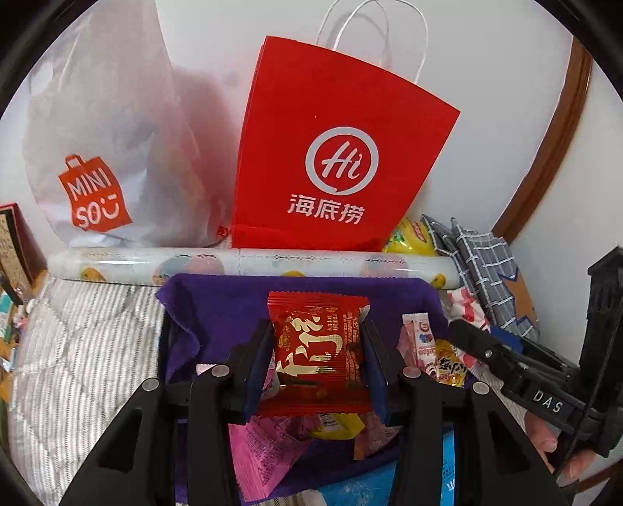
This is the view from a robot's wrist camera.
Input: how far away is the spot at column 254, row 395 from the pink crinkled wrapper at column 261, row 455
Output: 8.1 centimeters
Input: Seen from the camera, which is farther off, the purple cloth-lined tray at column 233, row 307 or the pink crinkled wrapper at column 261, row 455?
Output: the purple cloth-lined tray
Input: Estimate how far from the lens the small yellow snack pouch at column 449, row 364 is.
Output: 21.6 centimeters
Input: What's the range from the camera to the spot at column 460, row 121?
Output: 32.5 centimeters
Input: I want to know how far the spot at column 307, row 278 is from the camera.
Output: 27.2 centimeters
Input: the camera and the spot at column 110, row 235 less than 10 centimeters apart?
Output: no
